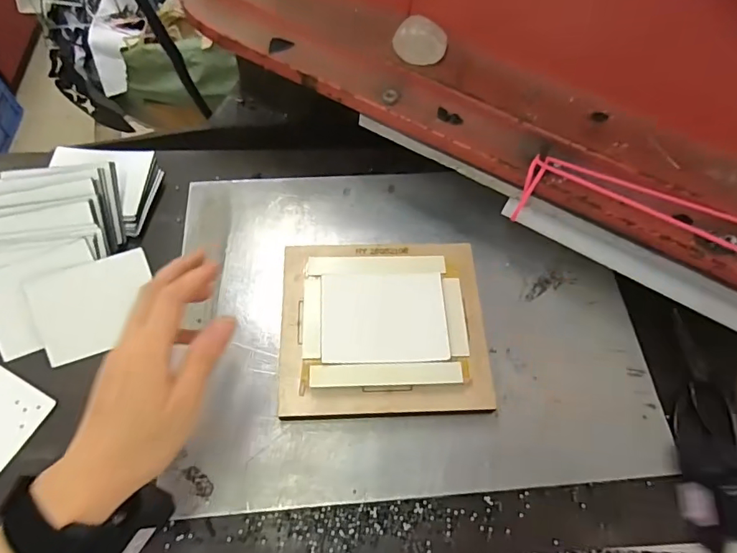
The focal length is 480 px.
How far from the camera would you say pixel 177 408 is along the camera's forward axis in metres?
0.291

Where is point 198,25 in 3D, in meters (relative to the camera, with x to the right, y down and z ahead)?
(-0.172, -0.255, 0.492)

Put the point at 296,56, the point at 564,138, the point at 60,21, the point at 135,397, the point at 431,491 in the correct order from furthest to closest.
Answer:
the point at 60,21
the point at 296,56
the point at 564,138
the point at 431,491
the point at 135,397

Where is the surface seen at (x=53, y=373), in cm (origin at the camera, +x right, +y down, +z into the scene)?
(-29.1, 9.0, 44.8)

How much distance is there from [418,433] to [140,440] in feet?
0.705

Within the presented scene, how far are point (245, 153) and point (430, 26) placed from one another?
271 millimetres

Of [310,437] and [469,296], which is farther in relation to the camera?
[469,296]

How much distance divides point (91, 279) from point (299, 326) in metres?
0.206

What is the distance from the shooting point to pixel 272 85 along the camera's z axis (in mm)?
671

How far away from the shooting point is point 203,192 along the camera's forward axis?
1.663ft

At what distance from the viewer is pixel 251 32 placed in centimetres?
48.1

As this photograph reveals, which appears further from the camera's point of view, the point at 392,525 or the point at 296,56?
the point at 296,56

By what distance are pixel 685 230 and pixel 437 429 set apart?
0.852 ft

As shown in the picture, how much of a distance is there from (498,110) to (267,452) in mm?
352

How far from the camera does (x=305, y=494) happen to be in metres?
0.376

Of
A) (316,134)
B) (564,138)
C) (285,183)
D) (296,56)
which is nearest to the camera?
(564,138)

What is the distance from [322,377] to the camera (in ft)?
1.289

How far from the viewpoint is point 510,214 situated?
17.26 inches

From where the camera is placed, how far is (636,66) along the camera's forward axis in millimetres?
392

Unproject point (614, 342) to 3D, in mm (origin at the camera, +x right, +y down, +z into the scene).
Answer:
(227, 61, 447)

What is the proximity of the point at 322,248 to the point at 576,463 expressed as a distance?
11.15 inches

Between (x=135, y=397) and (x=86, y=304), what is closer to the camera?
(x=135, y=397)

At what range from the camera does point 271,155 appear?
59.4cm
